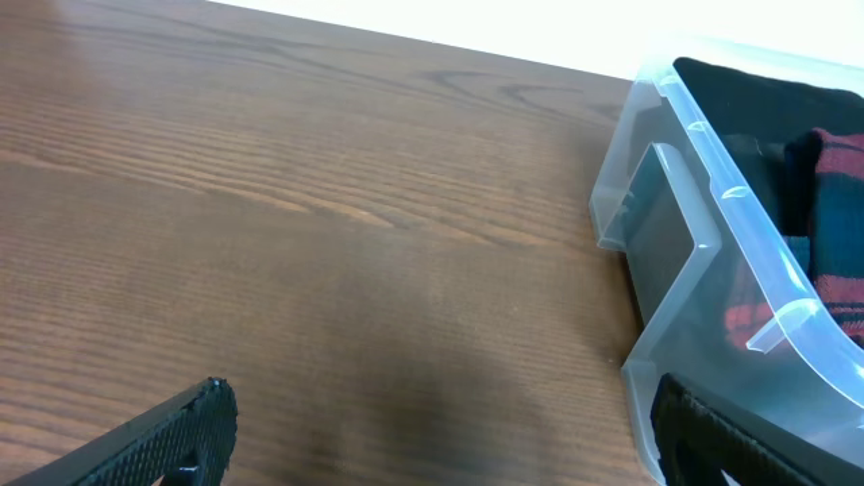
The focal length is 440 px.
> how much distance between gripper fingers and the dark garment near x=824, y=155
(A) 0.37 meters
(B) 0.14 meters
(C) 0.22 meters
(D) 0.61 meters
C
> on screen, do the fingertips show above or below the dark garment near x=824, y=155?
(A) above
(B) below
B
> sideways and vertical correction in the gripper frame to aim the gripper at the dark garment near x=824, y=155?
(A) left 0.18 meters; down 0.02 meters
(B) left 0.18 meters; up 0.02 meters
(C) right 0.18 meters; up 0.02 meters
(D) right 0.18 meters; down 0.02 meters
C
